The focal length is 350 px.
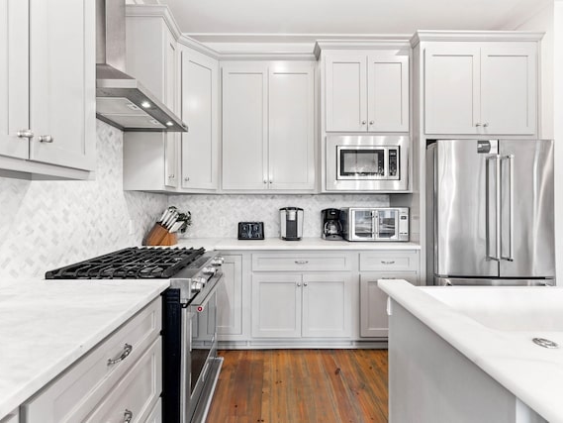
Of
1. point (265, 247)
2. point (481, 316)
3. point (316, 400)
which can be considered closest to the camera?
point (481, 316)

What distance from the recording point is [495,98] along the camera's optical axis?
304 cm

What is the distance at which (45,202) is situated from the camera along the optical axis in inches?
67.9

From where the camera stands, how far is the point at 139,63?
258cm

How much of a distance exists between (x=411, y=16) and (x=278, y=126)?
4.97 ft

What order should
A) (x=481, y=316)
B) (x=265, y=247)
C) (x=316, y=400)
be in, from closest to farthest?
(x=481, y=316) < (x=316, y=400) < (x=265, y=247)

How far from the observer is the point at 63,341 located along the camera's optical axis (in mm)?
892

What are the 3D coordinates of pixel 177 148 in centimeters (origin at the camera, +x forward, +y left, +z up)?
(296, 89, 54)

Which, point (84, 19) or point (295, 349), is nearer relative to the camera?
point (84, 19)

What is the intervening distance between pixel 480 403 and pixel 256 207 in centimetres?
291

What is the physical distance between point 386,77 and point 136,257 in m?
2.58

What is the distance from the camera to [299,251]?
9.78 feet

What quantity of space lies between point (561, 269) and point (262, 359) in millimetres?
2572

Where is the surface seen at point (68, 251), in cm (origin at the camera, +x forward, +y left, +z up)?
(192, 118, -22)

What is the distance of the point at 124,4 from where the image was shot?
7.70ft

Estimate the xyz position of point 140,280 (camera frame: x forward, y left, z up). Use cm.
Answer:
(161, 66, -32)

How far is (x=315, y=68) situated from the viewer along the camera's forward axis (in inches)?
131

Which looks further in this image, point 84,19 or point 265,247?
point 265,247

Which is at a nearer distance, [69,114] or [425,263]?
[69,114]

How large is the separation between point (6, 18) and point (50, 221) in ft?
3.45

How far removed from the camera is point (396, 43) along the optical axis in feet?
10.2

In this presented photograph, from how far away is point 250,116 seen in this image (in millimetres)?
3308

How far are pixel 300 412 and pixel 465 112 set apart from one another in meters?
2.72
